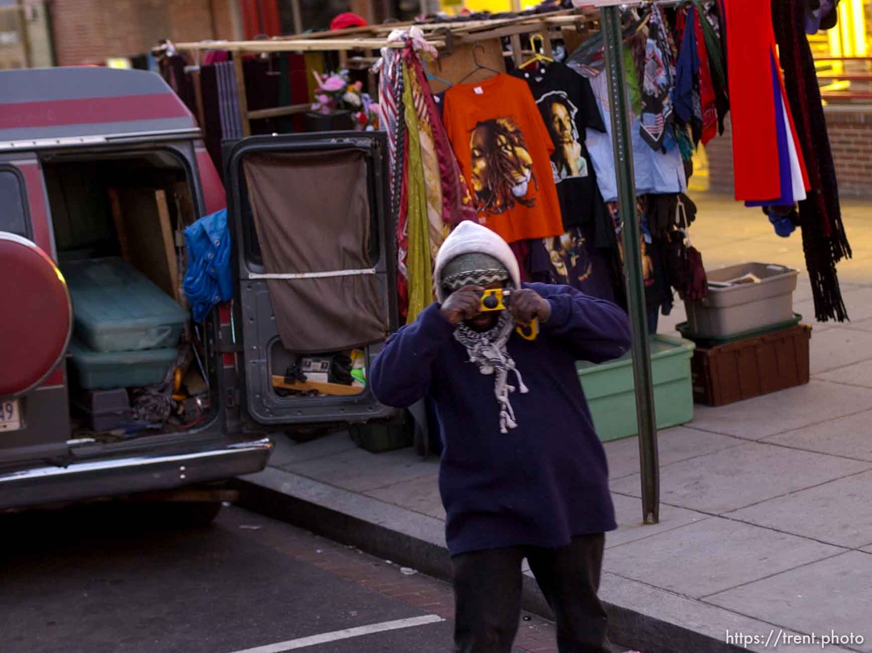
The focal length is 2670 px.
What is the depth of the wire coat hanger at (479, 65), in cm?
1547.7
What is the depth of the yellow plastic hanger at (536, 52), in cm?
1561.7
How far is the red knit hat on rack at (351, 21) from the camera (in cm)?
2100.0
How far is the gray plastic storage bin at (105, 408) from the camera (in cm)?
1365.6
